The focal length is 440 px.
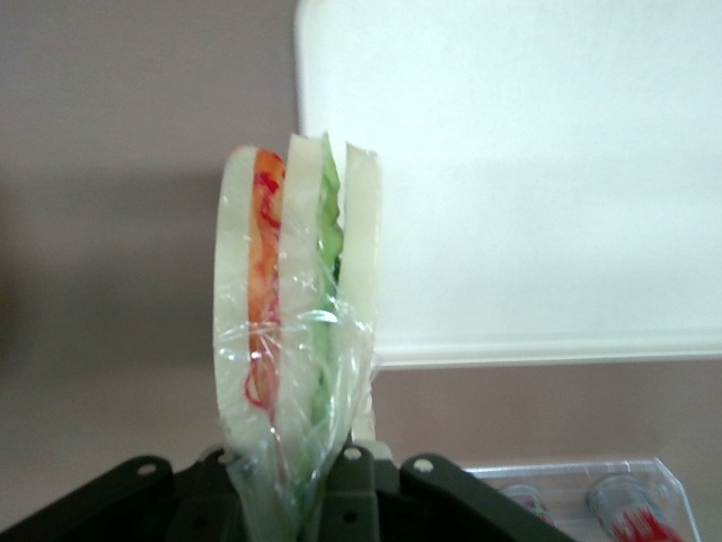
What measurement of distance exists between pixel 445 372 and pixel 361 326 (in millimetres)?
259

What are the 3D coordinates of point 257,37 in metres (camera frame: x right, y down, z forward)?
(-0.066, -0.149, 0.271)

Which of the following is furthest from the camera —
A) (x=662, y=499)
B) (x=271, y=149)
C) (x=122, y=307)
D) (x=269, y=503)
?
(x=662, y=499)

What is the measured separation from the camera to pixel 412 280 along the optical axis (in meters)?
0.331

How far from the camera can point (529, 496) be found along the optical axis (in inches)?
15.70

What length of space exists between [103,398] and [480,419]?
0.317 meters

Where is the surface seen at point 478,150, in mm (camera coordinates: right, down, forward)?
(79, -87, 301)

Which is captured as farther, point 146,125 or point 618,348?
point 618,348

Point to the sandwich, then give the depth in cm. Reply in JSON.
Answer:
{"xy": [296, 339], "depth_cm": 11.6}

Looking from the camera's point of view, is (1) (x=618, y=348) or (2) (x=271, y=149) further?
(1) (x=618, y=348)

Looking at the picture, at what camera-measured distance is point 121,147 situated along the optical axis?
28.9 cm

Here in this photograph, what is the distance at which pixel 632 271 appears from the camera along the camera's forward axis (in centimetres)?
34.1

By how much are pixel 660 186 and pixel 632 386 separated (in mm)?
173

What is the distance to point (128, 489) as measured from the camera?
98 mm

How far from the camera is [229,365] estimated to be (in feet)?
0.377

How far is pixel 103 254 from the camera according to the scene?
314mm

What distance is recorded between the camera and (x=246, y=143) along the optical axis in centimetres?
29.3

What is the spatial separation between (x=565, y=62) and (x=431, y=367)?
240 mm
